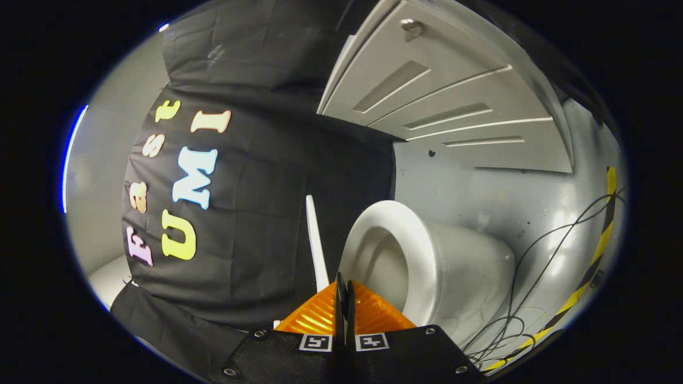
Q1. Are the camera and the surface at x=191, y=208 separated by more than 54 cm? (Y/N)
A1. Y.

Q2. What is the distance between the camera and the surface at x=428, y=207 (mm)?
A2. 837 mm.

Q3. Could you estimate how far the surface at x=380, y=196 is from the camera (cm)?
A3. 117.8 cm.

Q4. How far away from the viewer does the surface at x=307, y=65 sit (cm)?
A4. 74.1 cm.

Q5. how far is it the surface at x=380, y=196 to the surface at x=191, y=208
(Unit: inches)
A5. 44.9 in.

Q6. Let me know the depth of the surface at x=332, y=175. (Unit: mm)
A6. 1098 mm.

